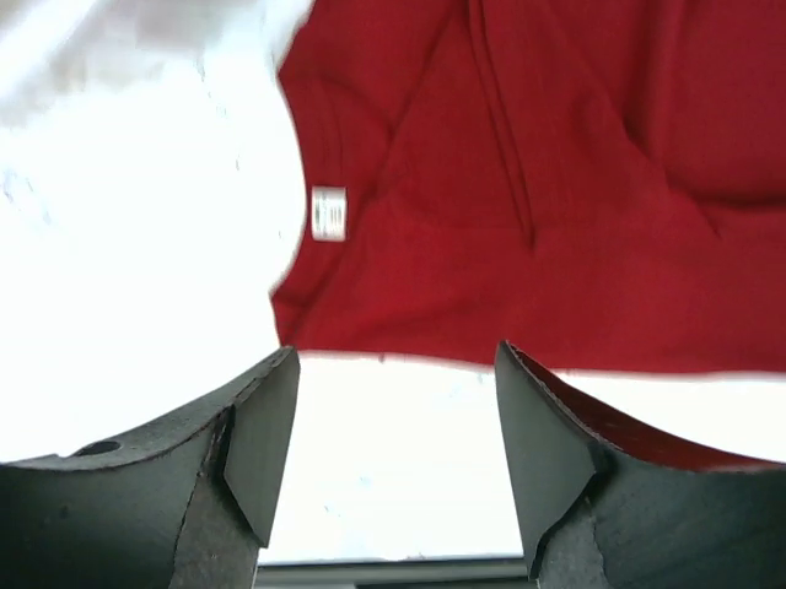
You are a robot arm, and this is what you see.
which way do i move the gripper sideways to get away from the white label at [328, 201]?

right

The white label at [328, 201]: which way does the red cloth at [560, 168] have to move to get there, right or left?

left

